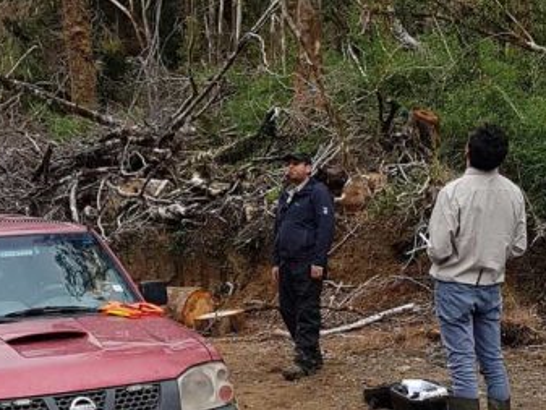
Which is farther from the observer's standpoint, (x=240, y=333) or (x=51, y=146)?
(x=51, y=146)

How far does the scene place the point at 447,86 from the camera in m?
13.7

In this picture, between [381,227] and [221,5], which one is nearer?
[381,227]

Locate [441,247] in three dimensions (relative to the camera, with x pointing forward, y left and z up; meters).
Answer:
(6.91, -1.04, -0.26)

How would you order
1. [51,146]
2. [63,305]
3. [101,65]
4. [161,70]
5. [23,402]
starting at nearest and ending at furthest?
1. [23,402]
2. [63,305]
3. [51,146]
4. [161,70]
5. [101,65]

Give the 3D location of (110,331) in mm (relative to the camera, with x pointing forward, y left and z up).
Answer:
(6094, 902, -703)

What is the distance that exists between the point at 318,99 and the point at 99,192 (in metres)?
3.17

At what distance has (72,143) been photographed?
1583 centimetres

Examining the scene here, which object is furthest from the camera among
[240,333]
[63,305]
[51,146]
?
[51,146]

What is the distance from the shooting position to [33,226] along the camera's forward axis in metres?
7.05

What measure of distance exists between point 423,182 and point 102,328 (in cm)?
701

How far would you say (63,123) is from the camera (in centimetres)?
1650

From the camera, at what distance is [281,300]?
9.81 meters

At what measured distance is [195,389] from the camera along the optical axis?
5756 millimetres

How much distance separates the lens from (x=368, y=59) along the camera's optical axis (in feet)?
47.9

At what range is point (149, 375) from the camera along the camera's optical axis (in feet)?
18.4

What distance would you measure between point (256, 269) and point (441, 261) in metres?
6.81

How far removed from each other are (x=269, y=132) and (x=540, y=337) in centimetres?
577

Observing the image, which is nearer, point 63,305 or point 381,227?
point 63,305

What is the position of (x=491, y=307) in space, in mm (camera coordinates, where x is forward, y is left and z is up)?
(7004, -1370, -643)

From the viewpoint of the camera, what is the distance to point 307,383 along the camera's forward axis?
31.2 feet

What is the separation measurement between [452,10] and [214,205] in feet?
12.5

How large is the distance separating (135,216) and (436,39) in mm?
4493
